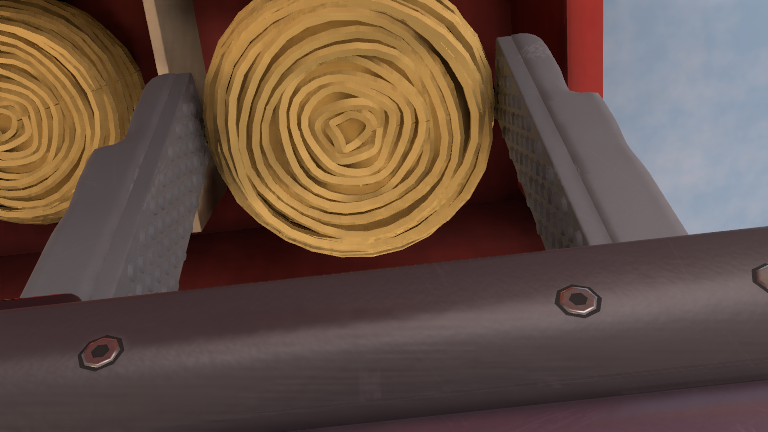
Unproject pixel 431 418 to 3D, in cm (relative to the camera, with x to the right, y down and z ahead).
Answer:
(0.4, 1.9, 6.4)

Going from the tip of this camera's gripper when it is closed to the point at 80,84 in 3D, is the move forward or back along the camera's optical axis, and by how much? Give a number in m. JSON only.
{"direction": "forward", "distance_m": 0.027}

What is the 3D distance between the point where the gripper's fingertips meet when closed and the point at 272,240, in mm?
79

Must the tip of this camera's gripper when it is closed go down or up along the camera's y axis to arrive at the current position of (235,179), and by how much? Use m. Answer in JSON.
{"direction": "down", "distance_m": 0.021}

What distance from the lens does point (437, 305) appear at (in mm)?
74

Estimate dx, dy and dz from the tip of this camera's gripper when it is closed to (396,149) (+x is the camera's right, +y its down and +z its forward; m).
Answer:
(0.011, 0.014, -0.012)

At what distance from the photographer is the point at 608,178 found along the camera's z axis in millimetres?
108

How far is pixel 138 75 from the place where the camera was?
206 millimetres

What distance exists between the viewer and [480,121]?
147 mm

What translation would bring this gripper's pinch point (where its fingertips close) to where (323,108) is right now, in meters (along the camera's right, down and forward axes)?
(-0.005, 0.006, -0.015)

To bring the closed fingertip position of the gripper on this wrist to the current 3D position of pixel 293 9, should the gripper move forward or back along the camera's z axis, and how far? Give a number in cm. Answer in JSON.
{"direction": "back", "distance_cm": 2.1}

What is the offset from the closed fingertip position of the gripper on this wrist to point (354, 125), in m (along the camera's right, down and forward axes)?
(0.002, 0.009, -0.013)

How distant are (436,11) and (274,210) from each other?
0.064m

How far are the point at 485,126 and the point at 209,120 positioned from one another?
0.196 feet

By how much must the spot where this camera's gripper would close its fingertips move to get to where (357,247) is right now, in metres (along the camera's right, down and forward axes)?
(0.002, 0.036, -0.004)

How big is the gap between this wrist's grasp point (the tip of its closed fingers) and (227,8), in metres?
0.075

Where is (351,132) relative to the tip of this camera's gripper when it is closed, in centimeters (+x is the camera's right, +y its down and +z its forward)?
(0.1, 1.1, -1.2)

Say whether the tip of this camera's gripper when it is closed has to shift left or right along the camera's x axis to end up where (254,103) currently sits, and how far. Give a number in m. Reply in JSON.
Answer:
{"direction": "left", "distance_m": 0.019}

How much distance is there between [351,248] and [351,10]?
0.052m

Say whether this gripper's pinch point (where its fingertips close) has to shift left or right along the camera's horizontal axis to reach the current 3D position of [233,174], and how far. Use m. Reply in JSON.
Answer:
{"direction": "left", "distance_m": 0.024}
